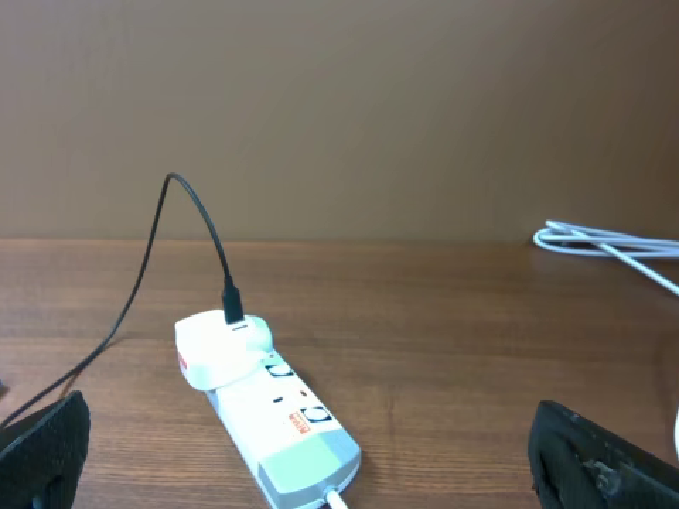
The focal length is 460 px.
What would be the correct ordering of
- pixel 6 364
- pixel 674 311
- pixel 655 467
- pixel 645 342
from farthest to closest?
pixel 674 311 → pixel 645 342 → pixel 6 364 → pixel 655 467

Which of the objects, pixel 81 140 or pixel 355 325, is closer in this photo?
pixel 355 325

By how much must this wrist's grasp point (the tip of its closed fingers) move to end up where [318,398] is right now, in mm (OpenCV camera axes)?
(-10, 80, 271)

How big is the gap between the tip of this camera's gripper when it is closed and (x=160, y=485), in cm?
24.8

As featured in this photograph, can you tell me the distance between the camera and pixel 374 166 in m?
0.610

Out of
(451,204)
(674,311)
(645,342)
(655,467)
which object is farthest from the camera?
(451,204)

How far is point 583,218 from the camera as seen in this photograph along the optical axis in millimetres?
657

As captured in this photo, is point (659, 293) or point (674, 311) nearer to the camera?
point (674, 311)

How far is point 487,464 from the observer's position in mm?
316

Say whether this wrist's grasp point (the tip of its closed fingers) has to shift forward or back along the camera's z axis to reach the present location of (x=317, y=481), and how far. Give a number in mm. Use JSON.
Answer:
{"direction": "forward", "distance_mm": 174}

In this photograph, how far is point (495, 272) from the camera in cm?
57.6

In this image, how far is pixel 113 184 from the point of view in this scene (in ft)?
1.971

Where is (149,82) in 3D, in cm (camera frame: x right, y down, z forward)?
(-23.5, -21.2, 54.8)

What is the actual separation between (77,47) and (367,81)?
0.352m

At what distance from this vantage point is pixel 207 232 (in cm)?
63.9

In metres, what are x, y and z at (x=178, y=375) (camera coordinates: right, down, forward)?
(-0.136, 0.103, 0.381)

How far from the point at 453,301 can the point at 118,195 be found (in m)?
0.457

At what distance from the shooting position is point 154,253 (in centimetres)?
58.9

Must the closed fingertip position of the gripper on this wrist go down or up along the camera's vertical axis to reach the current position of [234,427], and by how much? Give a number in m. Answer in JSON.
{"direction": "down", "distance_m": 0.084}

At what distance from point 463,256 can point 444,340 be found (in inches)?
7.68

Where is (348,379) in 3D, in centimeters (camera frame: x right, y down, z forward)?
(0.7, 10.5, 38.5)

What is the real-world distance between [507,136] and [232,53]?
1.179ft

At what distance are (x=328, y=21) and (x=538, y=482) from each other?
54.2 centimetres

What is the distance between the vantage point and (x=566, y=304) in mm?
511

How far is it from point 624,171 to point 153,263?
62.7 cm

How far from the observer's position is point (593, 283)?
0.558 meters

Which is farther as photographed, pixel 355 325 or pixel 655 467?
pixel 355 325
